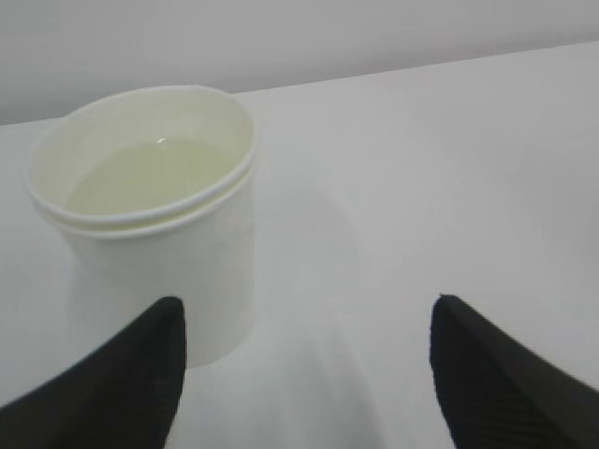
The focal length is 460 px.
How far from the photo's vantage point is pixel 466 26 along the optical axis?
412 mm

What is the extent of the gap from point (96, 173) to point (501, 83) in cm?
32.6

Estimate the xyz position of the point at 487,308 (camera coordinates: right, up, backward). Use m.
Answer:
(0.079, -0.042, -0.195)

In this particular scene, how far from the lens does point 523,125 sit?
1.034ft

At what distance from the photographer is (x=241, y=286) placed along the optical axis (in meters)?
0.174

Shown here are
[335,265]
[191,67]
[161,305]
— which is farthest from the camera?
[191,67]

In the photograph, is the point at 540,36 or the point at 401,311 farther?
the point at 540,36

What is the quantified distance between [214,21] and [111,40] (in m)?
0.075

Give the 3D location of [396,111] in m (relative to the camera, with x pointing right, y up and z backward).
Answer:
(0.071, 0.071, -0.337)

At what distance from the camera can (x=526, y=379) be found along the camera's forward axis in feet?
0.259

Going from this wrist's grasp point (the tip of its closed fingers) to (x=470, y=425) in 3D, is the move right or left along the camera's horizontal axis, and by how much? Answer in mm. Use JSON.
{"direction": "right", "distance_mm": 33}

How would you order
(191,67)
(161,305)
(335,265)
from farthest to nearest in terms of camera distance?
1. (191,67)
2. (335,265)
3. (161,305)

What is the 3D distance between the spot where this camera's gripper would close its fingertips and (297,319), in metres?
0.073

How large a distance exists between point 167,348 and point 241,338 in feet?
0.264

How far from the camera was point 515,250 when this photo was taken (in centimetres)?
22.2

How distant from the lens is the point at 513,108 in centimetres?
33.5

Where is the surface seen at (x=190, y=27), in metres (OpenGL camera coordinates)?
(-0.081, 0.135, -0.345)

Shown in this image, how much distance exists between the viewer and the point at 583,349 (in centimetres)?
17.8

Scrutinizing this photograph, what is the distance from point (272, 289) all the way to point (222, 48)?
0.232 m

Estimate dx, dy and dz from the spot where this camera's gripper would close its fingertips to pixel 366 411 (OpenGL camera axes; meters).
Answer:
(0.021, -0.039, -0.041)

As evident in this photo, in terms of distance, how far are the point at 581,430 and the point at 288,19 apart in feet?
1.155

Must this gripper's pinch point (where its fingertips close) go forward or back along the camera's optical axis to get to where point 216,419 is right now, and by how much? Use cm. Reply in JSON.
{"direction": "forward", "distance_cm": 4.0}

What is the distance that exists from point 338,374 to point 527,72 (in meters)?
0.326

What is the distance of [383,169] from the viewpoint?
0.912ft

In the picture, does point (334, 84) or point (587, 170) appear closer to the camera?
point (587, 170)

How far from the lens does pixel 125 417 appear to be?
0.279ft

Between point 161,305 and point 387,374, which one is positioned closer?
point 161,305
